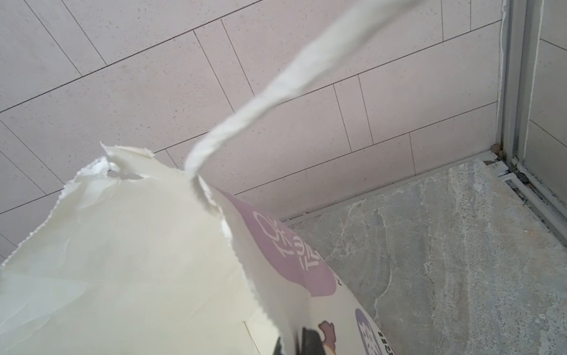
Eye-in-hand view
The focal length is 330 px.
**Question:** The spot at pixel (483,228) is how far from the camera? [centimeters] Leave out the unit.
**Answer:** 43.7

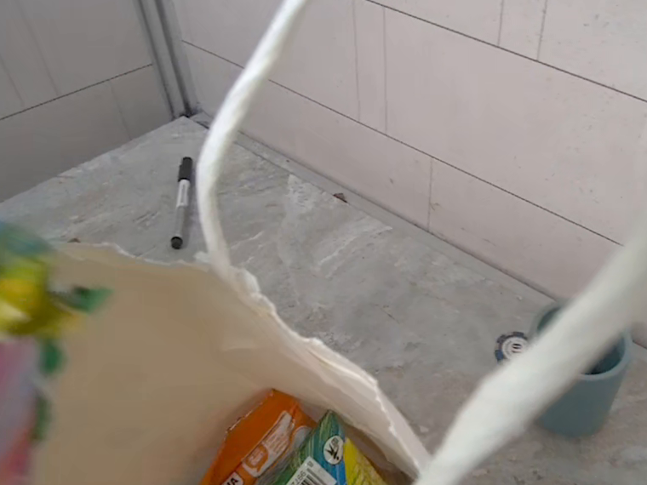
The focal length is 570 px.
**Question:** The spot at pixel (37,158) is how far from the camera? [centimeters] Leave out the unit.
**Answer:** 81.5

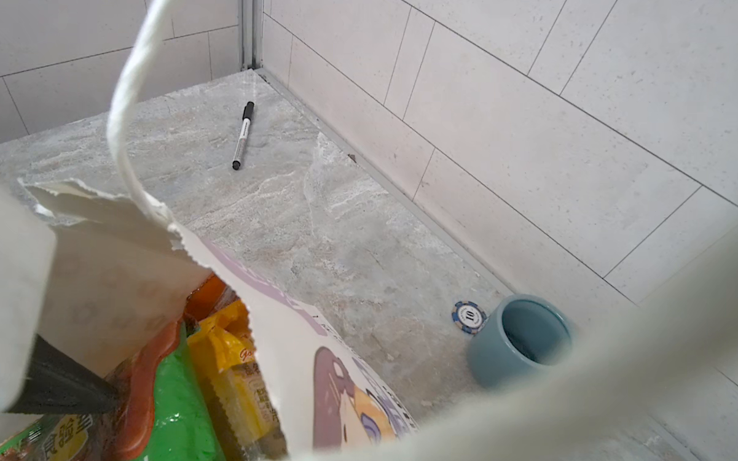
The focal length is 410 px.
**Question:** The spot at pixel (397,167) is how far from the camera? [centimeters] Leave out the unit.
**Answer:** 62.8

